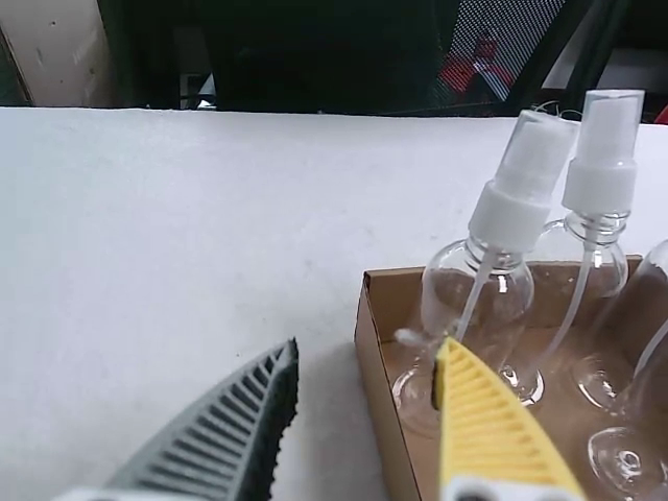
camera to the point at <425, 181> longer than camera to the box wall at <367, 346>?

Yes

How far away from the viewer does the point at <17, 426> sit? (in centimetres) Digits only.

22.4

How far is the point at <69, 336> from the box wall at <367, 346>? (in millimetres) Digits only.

165

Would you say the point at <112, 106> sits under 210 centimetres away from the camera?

Yes

